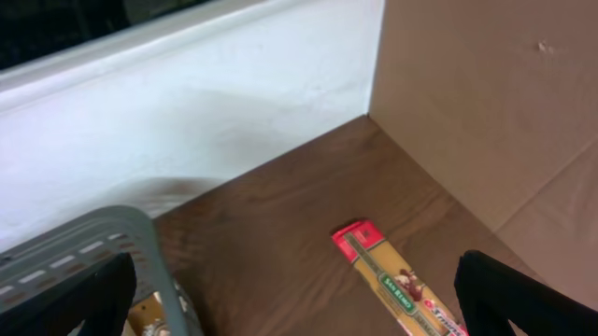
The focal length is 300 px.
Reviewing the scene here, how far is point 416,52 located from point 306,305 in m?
0.526

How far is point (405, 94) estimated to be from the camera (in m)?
0.665

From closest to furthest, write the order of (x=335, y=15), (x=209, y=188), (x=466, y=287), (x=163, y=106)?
(x=466, y=287), (x=163, y=106), (x=335, y=15), (x=209, y=188)

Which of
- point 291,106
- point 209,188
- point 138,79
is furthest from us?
point 209,188

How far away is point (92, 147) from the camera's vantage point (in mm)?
498

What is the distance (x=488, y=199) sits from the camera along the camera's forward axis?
0.591m

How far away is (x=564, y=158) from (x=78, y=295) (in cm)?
56.4

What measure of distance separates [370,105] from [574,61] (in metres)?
0.463

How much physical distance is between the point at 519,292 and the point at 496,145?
0.542 meters

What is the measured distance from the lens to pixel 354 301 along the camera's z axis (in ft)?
1.834

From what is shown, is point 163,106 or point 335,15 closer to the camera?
point 163,106

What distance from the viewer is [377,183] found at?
70.6cm

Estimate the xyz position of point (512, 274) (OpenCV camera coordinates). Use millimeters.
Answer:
(54, 27, 74)

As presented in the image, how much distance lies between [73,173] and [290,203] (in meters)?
0.413

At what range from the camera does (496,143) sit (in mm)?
518

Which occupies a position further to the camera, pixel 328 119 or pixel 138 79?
pixel 328 119

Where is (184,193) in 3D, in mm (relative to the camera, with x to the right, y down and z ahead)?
(-254, 61, 688)

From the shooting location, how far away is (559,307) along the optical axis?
6.1cm

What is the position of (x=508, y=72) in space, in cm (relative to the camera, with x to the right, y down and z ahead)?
(31.4, -14.0, 44.4)

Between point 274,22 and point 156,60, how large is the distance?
201mm

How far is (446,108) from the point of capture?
584 mm

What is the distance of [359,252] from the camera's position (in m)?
0.583

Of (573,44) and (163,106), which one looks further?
(163,106)
